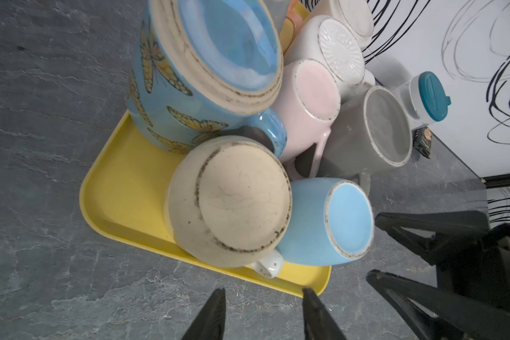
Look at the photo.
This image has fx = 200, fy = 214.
what's the camera-frame offset from the white mug located at (325, 41) to the pink mug located at (307, 103) (left/right, up/down, forward/back)?
(1) left 0.029 m, up 0.078 m, back 0.049 m
(2) right 0.029 m, down 0.078 m, back 0.049 m
(3) right 0.029 m, up 0.078 m, back 0.049 m
(4) left 0.029 m, down 0.078 m, back 0.049 m
Answer:
4
In the wrist camera's frame, what's the left/right, up/down and forward/back translation from the white mug located at (325, 41) to the yellow tray located at (127, 178)?
(1) left 0.183 m, up 0.133 m, back 0.029 m
(2) left 0.183 m, down 0.133 m, back 0.029 m
(3) right 0.183 m, down 0.133 m, back 0.029 m
(4) right 0.183 m, up 0.133 m, back 0.029 m
Answer:
2
